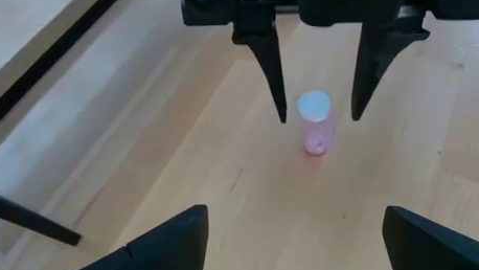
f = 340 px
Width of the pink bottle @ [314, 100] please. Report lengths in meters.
0.022 m
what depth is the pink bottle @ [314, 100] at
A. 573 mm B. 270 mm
B. 270 mm
